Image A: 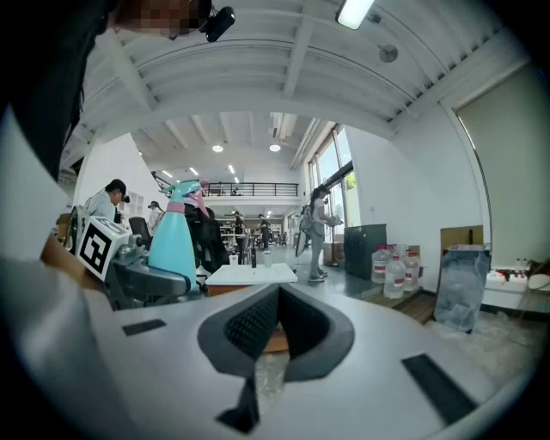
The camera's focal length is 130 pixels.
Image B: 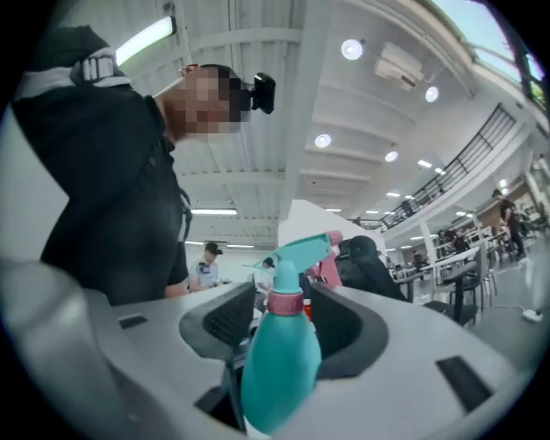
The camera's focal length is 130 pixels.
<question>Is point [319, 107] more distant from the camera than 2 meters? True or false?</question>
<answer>True.</answer>
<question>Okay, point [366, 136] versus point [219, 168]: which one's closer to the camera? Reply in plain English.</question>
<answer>Comparing point [366, 136] and point [219, 168], the smaller distance from the camera belongs to point [219, 168].</answer>
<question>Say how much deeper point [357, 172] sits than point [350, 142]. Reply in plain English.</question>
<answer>Relative to the camera, point [357, 172] is deeper than point [350, 142] by 1.35 meters.</answer>
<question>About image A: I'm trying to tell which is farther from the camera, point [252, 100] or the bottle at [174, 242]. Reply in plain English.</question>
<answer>Of point [252, 100] and the bottle at [174, 242], the one farther from the camera is point [252, 100].</answer>
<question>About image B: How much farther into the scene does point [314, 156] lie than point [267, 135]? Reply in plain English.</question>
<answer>Depth-wise, point [314, 156] exceeds point [267, 135] by 3.55 meters.</answer>
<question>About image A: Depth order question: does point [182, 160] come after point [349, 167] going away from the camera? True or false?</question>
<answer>True.</answer>
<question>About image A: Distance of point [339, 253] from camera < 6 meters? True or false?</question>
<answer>True.</answer>
